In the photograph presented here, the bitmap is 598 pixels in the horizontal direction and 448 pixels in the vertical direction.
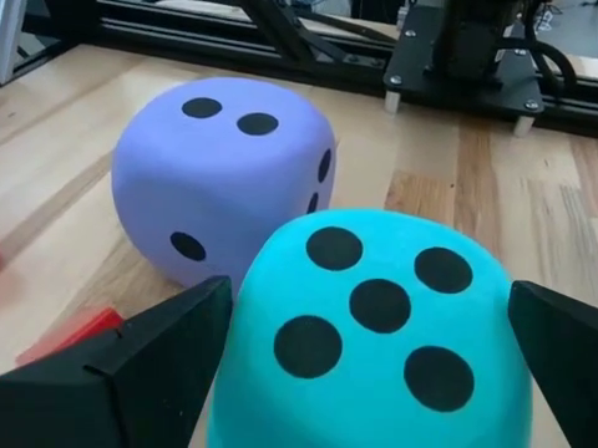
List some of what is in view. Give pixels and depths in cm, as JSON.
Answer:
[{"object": "teal die", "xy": [370, 335], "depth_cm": 10.0}, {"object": "purple die", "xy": [219, 168], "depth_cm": 15.7}]

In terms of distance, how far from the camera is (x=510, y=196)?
262 mm

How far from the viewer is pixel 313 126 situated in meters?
0.181

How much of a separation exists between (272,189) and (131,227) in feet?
0.235

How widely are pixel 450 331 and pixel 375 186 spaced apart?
6.93 inches

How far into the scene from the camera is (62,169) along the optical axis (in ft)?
0.899

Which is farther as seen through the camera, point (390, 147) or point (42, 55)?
point (42, 55)

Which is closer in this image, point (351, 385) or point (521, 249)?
point (351, 385)

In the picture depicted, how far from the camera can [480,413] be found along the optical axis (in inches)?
3.48

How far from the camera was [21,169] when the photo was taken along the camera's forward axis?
0.273 metres

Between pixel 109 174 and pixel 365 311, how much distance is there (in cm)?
22.4

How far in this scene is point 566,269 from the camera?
8.58 inches

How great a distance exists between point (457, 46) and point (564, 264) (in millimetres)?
187

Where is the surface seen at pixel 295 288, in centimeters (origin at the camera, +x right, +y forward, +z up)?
(-0.1, 10.9, -1.7)

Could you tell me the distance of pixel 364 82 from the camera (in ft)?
1.143

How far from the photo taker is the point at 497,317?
0.338 feet

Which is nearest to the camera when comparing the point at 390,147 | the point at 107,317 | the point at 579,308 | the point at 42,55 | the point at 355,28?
the point at 579,308

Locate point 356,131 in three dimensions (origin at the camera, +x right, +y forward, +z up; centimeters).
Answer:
(4.6, 31.4, 7.2)
